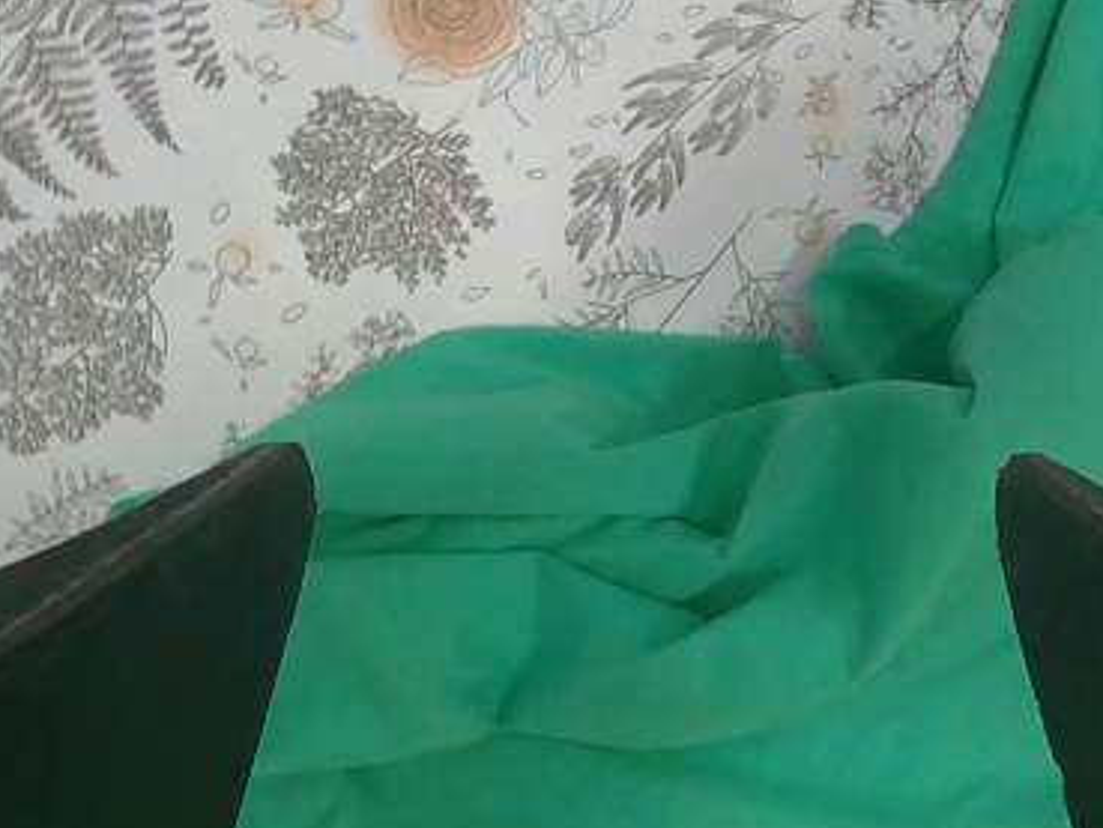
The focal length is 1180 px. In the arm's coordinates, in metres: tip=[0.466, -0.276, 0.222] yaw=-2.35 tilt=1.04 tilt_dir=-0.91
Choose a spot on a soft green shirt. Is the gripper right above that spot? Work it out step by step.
Soft green shirt: at (656, 742)
Going straight down, the gripper lands at: (518, 491)
Offset right in the picture: about 0.038 m
Offset up in the picture: about -0.065 m
Picture right, in the arm's axes = (cos(yaw), sin(yaw)) = (cos(-2.35), sin(-2.35)) = (-0.703, -0.711)
Picture up, in the arm's axes = (-sin(yaw), cos(yaw)) = (0.711, -0.703)
Move = offset right * picture right + offset up * picture up = 0.038 * (-0.703, -0.711) + (-0.065) * (0.711, -0.703) = (-0.073, 0.019) m
New position = tip + move = (0.466, -0.276) + (-0.073, 0.019) = (0.393, -0.257) m
Length of the move = sqrt((-0.073)^2 + 0.019^2) = 0.075 m
Lined up (within 0.02 m)? 0.075 >= 0.02, so no
